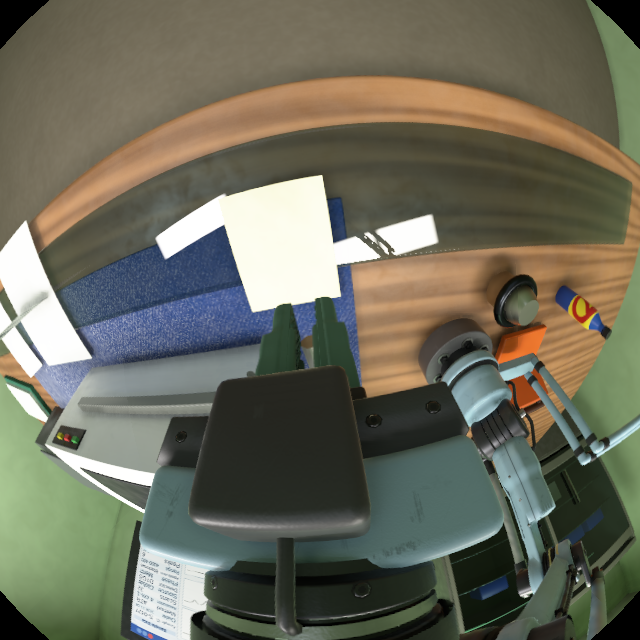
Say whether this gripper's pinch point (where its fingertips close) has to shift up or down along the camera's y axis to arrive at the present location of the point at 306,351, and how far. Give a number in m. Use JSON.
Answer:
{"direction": "down", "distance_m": 0.020}

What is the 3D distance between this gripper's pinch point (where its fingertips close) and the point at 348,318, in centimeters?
27.1

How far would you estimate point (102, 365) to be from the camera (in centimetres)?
45.8

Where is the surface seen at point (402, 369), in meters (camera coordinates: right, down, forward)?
(0.176, 0.106, 0.514)

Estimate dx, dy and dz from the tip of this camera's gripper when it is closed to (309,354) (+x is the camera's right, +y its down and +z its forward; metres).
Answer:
(0.001, 0.022, -0.001)

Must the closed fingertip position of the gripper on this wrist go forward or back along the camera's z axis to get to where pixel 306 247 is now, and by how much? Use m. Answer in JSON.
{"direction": "forward", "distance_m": 0.178}

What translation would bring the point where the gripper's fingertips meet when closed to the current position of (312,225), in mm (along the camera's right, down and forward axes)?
(-2, -125, 162)

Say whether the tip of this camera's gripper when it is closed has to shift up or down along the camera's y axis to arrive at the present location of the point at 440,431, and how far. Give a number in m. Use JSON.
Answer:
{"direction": "down", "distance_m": 0.030}

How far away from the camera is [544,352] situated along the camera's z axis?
0.54m

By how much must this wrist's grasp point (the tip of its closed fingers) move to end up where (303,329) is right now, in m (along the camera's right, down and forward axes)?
(-0.020, 0.017, 0.272)

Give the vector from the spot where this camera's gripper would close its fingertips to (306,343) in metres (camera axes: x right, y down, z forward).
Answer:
(-0.001, 0.015, 0.000)

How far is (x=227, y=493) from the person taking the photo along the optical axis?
33mm

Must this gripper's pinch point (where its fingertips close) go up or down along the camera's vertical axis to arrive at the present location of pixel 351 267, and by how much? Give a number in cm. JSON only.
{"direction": "up", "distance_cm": 8.0}

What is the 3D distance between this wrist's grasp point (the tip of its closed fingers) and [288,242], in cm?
20.5

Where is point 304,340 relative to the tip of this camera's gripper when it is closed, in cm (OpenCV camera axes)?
(-0.2, 1.4, 0.3)

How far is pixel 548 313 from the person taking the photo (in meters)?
0.46

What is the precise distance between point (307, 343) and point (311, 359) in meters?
0.01

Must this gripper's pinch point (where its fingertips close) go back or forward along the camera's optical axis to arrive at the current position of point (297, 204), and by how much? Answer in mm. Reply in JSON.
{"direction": "forward", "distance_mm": 145}
